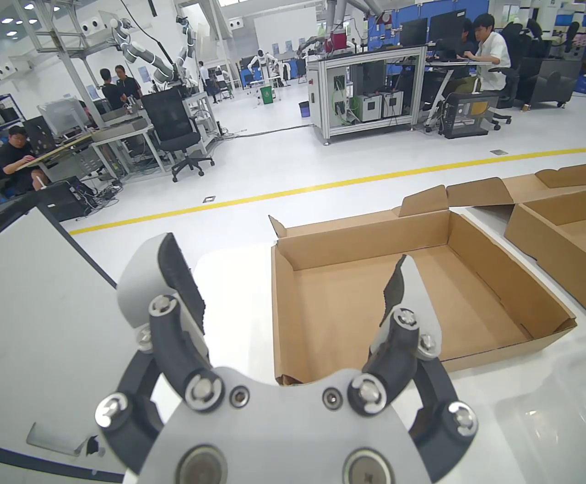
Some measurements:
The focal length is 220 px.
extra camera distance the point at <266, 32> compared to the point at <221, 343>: 4.77 metres.
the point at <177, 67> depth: 3.39 metres.
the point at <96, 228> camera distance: 2.35 metres.
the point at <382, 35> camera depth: 2.89 metres.
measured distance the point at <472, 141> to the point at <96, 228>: 4.31 metres.
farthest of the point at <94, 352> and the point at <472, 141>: The point at <472, 141>.
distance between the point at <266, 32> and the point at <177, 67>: 3.17 metres.
